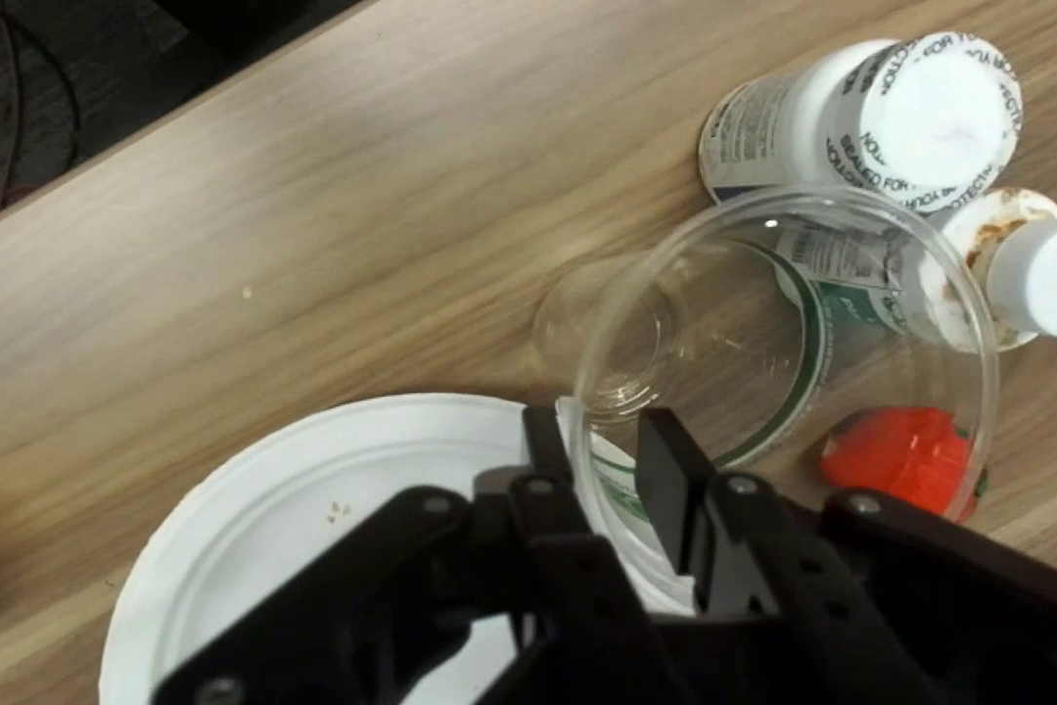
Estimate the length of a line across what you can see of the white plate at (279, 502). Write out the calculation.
Real size: about 14.2 cm
Opposite edges: (108, 632), (476, 397)
Size in pixels = sqrt((476 - 108)^2 + (632 - 397)^2) = 437 px
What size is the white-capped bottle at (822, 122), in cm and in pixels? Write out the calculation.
Real size: about 8.7 cm
Opposite edges: (706, 122), (1021, 122)
Size in pixels = 1021 - 706 = 315 px
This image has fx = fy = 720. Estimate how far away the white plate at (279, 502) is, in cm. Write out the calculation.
Depth = focal length * real size / size in pixels = 720 * 14.2 / 437 = 23.4 cm
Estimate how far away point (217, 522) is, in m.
0.232
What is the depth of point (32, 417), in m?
0.239
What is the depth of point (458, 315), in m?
0.246
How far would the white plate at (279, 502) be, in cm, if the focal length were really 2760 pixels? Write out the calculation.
Depth = focal length * real size / size in pixels = 2760 * 14.2 / 437 = 89.7 cm
